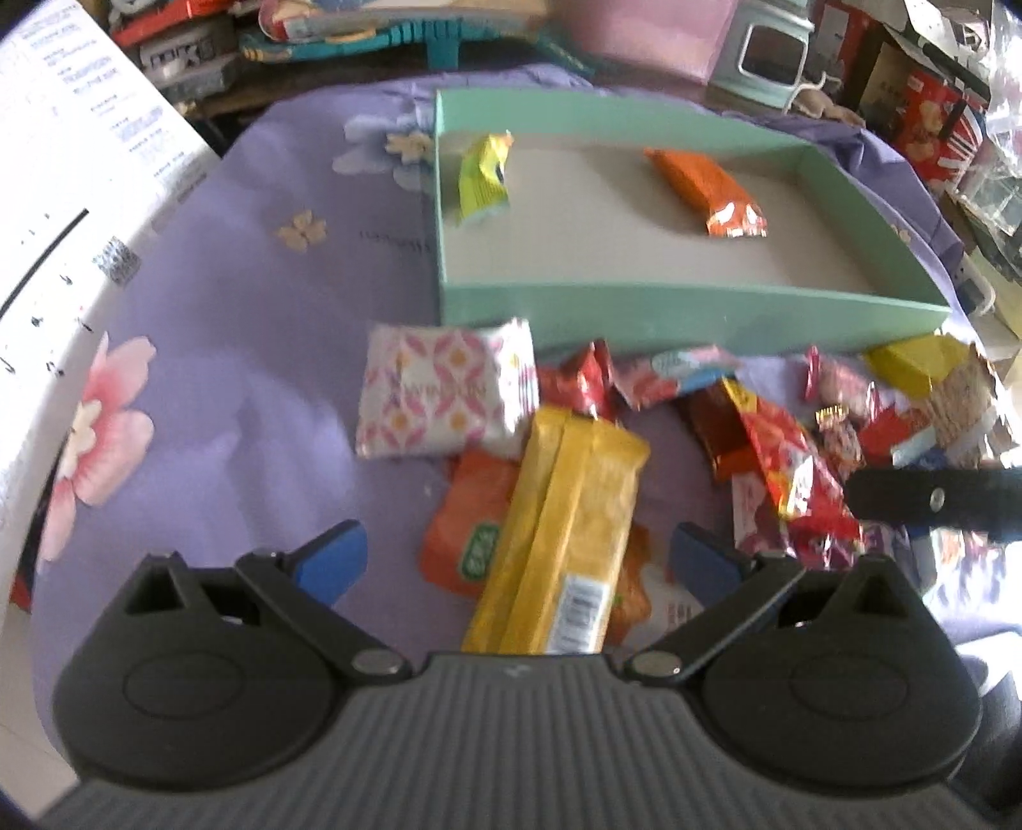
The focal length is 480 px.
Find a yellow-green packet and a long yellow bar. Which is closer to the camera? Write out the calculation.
Yellow-green packet: at (483, 175), depth ≈ 28.3 cm
Long yellow bar: at (563, 536), depth ≈ 16.7 cm
Depths: 16.7 < 28.3
Answer: long yellow bar
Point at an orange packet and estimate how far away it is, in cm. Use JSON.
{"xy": [706, 182], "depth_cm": 32.8}
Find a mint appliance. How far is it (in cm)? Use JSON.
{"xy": [766, 50], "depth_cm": 48.0}
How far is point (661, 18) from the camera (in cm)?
43.6
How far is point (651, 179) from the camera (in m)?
0.357
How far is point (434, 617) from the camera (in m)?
0.174
